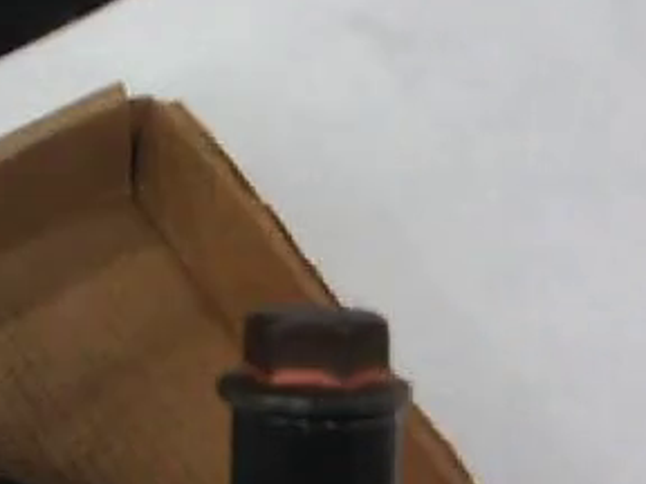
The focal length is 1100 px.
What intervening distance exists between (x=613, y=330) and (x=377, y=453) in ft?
0.650

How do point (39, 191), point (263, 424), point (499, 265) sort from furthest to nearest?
point (499, 265)
point (39, 191)
point (263, 424)

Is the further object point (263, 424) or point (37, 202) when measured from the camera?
point (37, 202)

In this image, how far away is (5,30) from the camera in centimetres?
27.6

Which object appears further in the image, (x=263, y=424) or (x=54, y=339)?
(x=54, y=339)

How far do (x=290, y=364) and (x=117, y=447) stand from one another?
0.489ft

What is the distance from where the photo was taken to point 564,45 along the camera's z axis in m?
0.321

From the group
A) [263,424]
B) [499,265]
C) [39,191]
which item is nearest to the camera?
[263,424]

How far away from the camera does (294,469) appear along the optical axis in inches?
4.09

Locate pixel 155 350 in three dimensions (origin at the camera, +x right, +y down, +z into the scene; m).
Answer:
(-0.039, 0.025, 0.256)

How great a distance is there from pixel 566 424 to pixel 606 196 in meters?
0.067

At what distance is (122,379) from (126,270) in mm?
27

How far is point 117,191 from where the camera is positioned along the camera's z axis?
26.3cm

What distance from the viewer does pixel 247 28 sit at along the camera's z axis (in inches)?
11.59

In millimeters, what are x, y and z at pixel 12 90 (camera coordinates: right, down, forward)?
(-76, -37, 271)

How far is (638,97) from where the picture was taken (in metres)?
0.321

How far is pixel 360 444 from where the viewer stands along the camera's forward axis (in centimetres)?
10.4

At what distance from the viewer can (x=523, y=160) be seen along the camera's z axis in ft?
0.995

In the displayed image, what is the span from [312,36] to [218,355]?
0.093 meters

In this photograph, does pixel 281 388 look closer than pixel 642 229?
Yes

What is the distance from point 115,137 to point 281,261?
47 mm

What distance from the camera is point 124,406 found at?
24.9 centimetres

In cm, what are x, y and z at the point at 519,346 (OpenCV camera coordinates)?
(5.0, 2.7, 28.2)
